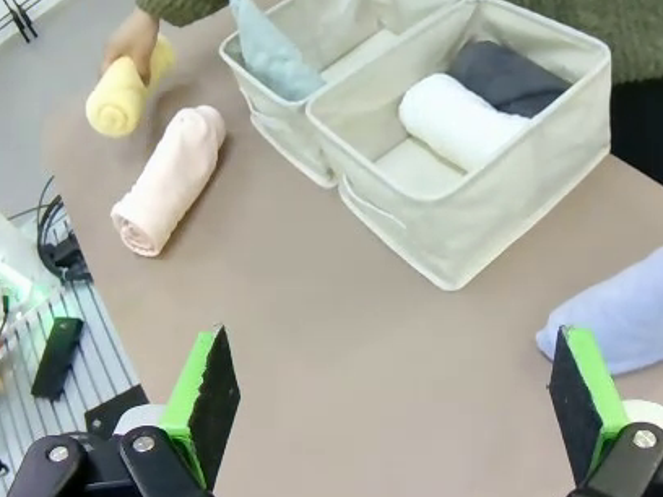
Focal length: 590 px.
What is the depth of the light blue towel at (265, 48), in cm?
79.1
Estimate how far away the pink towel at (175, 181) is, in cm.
80.6
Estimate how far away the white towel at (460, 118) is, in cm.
69.7
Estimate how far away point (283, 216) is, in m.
0.74
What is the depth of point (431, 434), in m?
0.52
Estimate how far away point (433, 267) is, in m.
0.60
